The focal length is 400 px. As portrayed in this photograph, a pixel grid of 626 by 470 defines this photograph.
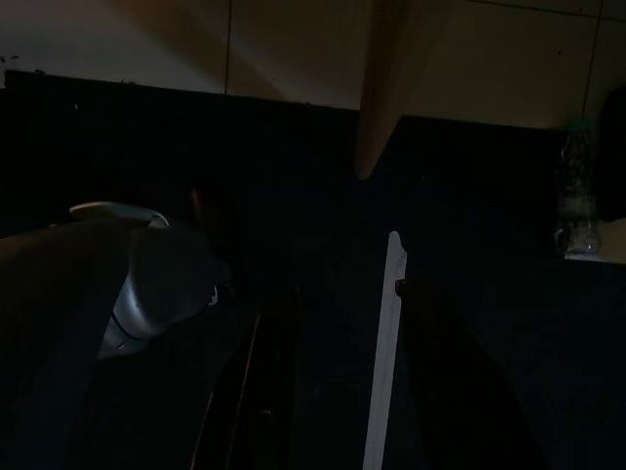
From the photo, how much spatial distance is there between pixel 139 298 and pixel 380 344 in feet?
1.623

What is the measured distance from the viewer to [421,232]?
2.091 ft

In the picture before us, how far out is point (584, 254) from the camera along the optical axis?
61.5 centimetres

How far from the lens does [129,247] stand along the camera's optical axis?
0.222 metres

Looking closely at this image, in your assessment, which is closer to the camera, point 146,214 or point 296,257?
point 146,214

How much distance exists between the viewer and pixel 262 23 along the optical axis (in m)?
0.591

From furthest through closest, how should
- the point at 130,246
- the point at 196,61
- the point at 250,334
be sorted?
the point at 196,61 > the point at 130,246 > the point at 250,334

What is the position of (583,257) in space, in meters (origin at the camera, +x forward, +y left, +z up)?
(0.642, -0.441, -0.045)

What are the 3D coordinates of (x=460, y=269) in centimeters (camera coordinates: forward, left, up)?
(64.8, -24.1, -6.6)

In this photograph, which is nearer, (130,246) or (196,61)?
(130,246)

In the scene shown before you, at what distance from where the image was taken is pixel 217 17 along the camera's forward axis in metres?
0.583

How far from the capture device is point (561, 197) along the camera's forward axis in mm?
626

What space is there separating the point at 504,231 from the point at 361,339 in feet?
0.964

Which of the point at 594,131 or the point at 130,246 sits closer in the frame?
the point at 130,246

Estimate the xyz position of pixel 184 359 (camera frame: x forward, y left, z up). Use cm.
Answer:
(61.4, 20.2, -20.4)

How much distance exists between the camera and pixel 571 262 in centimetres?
66.1

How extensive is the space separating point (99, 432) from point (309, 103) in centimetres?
60.4

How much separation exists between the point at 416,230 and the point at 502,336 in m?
0.237

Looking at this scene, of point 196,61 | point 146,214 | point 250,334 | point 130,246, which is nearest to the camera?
point 250,334

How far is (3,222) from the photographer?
0.580 metres

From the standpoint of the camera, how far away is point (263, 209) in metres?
0.613

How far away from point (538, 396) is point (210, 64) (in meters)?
0.768

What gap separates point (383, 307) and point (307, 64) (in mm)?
402
